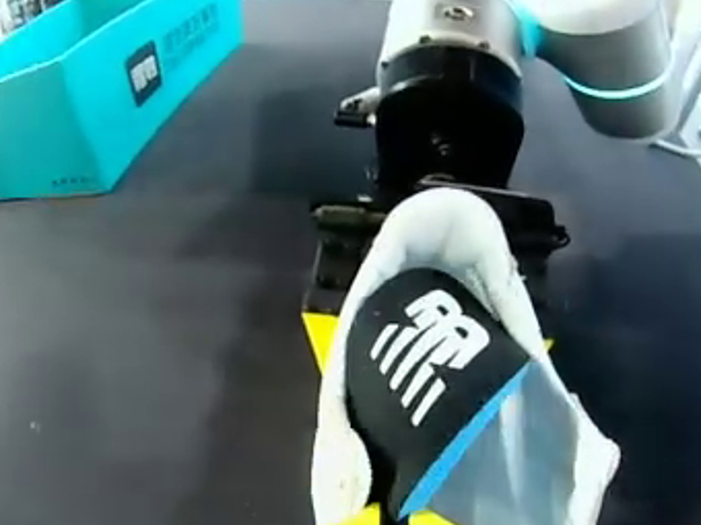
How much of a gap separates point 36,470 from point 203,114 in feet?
1.22

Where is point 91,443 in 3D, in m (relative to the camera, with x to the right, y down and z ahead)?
(-0.156, 0.097, 0.208)

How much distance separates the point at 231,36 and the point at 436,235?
54.8 centimetres

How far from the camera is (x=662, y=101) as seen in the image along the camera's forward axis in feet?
0.87

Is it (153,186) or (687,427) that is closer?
(687,427)

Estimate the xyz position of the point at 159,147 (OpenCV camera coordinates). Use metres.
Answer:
(-0.190, -0.121, 0.399)

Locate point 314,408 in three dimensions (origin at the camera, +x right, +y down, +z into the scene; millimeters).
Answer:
(-20, 78, 226)

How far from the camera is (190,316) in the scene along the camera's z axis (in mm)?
266

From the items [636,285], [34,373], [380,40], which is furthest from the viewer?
[380,40]

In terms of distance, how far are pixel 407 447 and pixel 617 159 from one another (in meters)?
0.44

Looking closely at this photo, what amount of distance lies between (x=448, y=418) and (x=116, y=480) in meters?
0.20

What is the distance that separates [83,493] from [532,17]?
1.377 ft

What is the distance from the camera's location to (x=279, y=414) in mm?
224

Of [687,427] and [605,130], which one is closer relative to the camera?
[687,427]

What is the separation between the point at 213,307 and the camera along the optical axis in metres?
0.27

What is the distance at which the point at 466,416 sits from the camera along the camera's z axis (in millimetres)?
102

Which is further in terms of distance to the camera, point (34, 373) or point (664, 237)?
point (664, 237)

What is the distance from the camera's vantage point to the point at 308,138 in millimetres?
396

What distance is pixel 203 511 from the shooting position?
187 millimetres

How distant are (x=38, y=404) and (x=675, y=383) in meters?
0.43

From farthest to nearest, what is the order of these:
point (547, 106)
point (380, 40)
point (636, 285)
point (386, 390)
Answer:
point (380, 40) → point (547, 106) → point (636, 285) → point (386, 390)

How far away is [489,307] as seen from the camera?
14.3 centimetres

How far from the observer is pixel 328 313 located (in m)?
0.20
